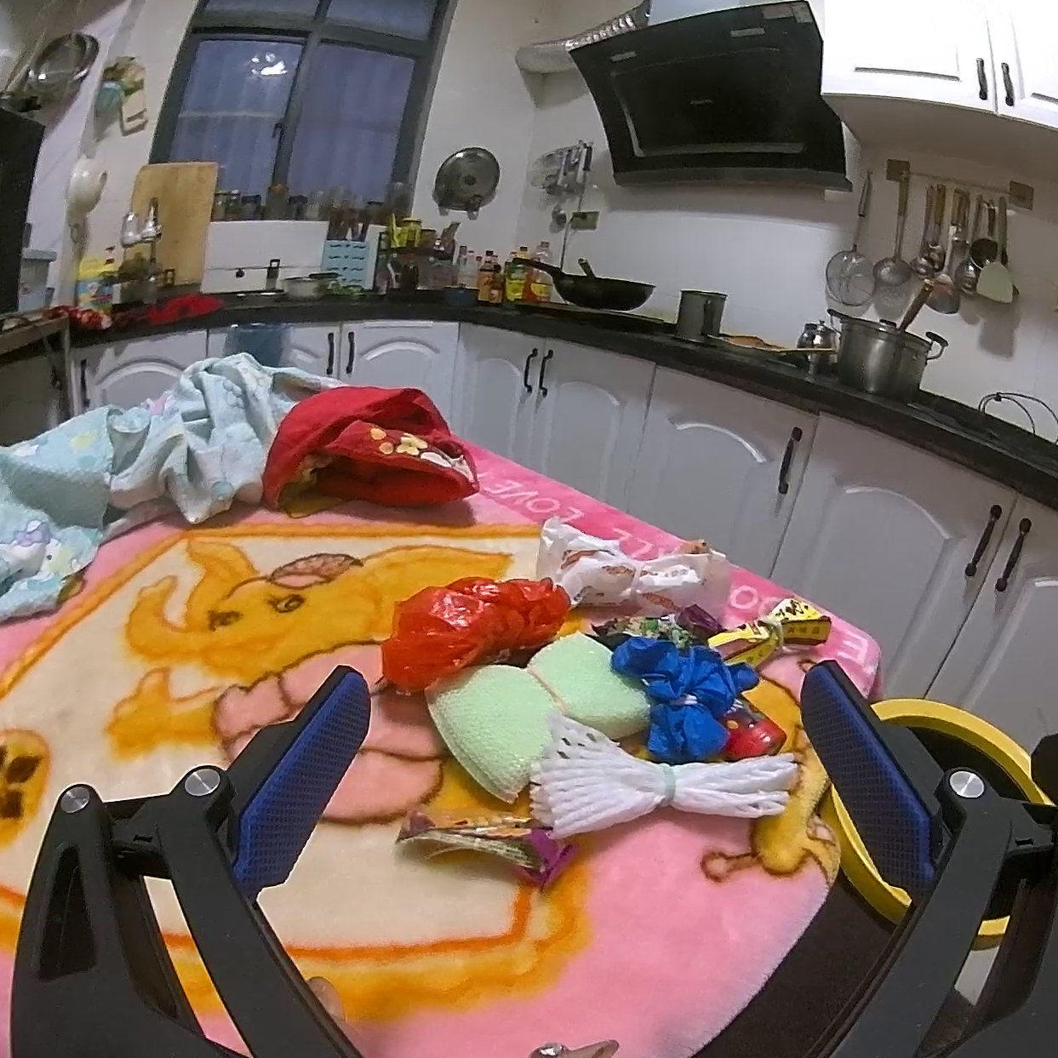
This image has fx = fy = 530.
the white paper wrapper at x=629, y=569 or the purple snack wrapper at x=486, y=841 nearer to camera The purple snack wrapper
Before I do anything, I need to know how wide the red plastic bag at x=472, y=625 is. ~4.9cm
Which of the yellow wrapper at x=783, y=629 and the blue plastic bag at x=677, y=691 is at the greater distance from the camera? The yellow wrapper
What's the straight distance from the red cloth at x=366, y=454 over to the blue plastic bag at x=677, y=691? ~36.0cm
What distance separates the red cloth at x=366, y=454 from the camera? ~47.1cm
